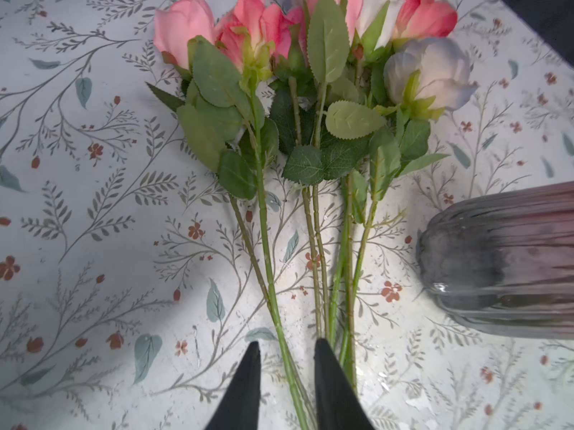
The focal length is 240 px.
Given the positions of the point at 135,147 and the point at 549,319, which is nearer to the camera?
the point at 549,319

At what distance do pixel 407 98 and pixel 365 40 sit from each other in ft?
0.205

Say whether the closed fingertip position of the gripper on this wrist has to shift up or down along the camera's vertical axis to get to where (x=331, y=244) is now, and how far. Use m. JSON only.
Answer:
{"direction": "up", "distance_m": 0.026}

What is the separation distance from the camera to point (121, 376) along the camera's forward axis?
181 mm

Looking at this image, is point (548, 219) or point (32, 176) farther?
point (32, 176)

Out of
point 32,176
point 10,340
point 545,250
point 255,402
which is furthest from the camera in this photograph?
point 32,176

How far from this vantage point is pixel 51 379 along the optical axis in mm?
176

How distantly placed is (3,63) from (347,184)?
33.6 centimetres

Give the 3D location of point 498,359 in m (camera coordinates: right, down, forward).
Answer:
(0.189, 0.121, 0.214)

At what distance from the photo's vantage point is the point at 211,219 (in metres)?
0.215

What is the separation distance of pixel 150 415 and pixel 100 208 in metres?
0.158

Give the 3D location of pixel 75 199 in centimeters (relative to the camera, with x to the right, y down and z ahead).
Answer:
(-18.0, -1.2, 20.6)

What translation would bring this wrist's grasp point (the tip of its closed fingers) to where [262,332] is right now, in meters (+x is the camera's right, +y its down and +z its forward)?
(-0.019, 0.040, 0.106)

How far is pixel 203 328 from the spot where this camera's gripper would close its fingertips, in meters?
0.125

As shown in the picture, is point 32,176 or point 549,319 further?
point 32,176

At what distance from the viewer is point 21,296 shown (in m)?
0.186

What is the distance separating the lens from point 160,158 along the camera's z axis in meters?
0.222

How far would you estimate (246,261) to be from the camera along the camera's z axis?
210 mm

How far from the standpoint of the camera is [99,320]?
188 millimetres

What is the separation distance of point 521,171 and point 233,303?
1.072 ft

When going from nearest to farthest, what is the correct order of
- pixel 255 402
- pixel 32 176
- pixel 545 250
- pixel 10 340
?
pixel 255 402
pixel 545 250
pixel 10 340
pixel 32 176

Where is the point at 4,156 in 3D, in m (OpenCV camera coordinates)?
(-0.243, -0.047, 0.207)

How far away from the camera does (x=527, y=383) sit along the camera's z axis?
213 mm

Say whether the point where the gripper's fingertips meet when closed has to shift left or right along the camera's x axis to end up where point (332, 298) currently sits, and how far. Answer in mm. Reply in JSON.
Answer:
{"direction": "right", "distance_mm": 39}

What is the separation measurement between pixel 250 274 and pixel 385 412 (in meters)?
0.152

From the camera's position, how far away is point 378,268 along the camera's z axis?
0.727ft

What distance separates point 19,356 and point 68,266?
0.209 feet
